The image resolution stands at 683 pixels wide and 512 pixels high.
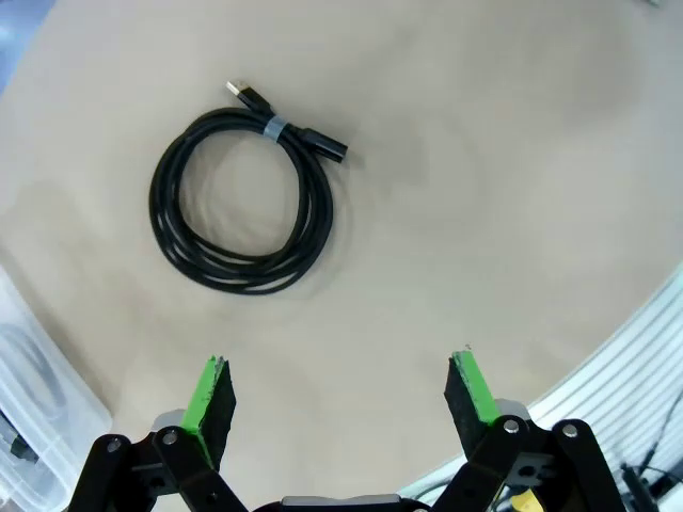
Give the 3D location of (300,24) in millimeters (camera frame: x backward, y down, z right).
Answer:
(-243, -174, -28)

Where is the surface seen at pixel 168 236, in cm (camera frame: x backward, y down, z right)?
(-27.8, -2.1, -13.2)

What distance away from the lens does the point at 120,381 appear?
34.3cm

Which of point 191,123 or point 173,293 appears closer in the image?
point 191,123

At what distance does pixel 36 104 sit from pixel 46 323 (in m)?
0.235

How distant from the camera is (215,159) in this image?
0.275 metres

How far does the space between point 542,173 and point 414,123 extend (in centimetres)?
10.2

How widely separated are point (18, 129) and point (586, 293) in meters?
0.561

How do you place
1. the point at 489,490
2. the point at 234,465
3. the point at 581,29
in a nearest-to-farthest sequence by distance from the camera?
the point at 489,490, the point at 581,29, the point at 234,465

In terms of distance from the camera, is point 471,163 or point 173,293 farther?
point 173,293

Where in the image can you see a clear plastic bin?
(32,427)

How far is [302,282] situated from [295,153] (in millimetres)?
97

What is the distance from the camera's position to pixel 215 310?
30.8 centimetres

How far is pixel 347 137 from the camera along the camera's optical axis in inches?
10.32

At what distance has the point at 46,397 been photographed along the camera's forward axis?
0.931 ft

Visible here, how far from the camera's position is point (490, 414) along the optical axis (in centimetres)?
10.1

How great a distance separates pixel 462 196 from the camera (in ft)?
0.868

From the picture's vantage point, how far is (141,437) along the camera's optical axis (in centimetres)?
36.3
